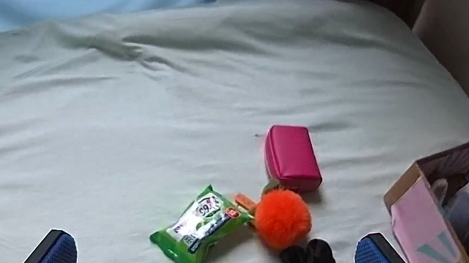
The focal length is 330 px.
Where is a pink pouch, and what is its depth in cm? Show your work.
Pixel: (290, 161)
Edges: (265, 166), (313, 152)
Apparent span = sqrt((313 - 265)^2 + (166 - 152)^2) = 50 px
Physical span ≈ 7.4 cm
Distance from the camera = focal length * physical span / apparent span = 330 * 7.4 / 50 = 48.8 cm
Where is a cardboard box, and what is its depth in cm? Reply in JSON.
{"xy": [431, 247], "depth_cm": 37.2}
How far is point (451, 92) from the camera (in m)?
0.680
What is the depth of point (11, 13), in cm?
78.2
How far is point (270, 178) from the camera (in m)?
0.466
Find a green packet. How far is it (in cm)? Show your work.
Pixel: (209, 217)
Edges: (171, 259), (227, 198)
Apparent span = sqrt((227 - 171)^2 + (259 - 198)^2) = 83 px
Physical span ≈ 10.5 cm
Distance from the camera = focal length * physical span / apparent span = 330 * 10.5 / 83 = 41.7 cm
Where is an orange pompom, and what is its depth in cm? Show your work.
Pixel: (281, 220)
Edges: (265, 192), (296, 242)
Apparent span = sqrt((296 - 265)^2 + (242 - 192)^2) = 59 px
Physical span ≈ 7.2 cm
Distance from the camera = focal length * physical span / apparent span = 330 * 7.2 / 59 = 40.3 cm
